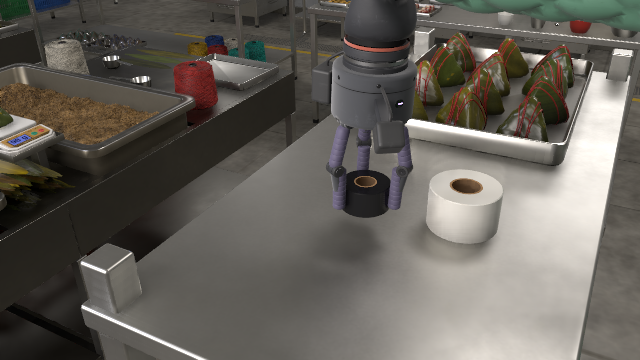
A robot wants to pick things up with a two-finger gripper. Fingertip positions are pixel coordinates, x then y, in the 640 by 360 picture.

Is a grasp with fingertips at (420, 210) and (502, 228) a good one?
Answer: Yes

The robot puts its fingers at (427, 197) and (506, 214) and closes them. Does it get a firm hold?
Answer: Yes

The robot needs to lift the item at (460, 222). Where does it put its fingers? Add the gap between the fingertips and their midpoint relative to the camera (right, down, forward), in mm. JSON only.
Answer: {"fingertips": [[423, 204], [505, 215]], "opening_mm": 90, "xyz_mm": [162, 34, 645]}

